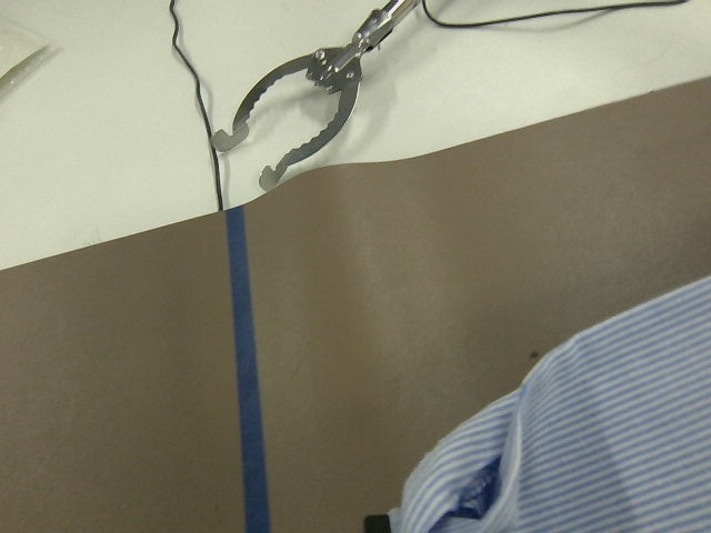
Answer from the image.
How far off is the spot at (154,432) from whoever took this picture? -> 225 mm.
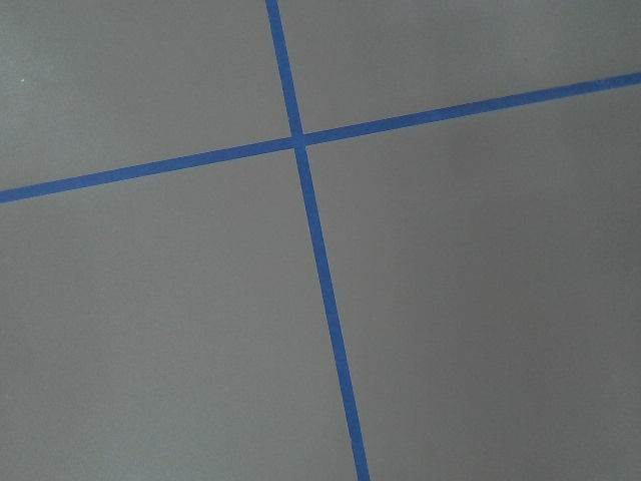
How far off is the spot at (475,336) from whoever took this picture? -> 394 mm.
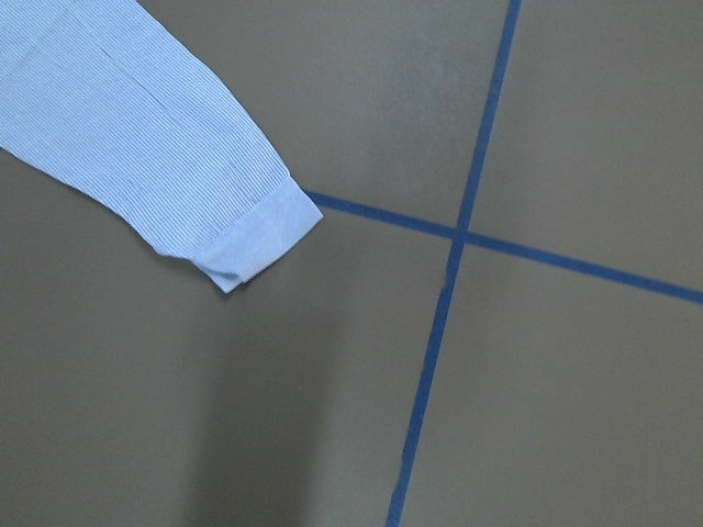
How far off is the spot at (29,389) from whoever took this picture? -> 402 mm.
